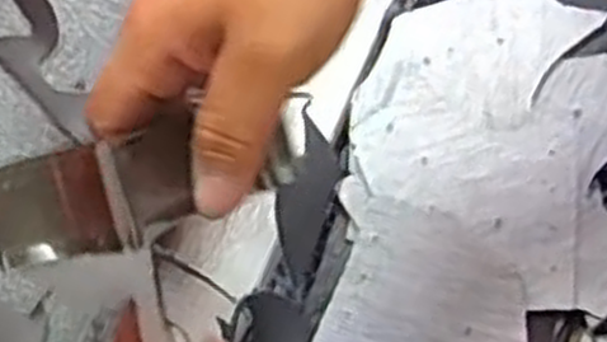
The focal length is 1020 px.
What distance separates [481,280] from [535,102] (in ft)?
0.32

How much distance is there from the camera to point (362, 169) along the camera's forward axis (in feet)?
1.70

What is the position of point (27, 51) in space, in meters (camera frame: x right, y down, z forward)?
(-0.142, -0.061, 0.515)

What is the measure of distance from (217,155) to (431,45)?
0.24 metres

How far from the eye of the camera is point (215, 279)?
46.6cm

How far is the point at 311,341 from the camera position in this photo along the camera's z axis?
1.596ft

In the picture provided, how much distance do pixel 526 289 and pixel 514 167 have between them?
2.51 inches

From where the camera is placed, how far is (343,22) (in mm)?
325

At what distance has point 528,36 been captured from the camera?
533 millimetres

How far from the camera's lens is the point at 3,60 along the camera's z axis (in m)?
0.52

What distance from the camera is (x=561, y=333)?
475 mm

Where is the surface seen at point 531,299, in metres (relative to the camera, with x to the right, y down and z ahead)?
(0.104, 0.059, 0.472)

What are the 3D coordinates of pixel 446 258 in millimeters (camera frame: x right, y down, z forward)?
(68, 42, 491)

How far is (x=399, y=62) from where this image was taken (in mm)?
534

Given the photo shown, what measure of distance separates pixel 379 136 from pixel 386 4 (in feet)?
0.24

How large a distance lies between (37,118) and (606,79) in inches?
11.20

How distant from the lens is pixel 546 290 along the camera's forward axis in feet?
1.55

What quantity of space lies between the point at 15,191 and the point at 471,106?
0.29m
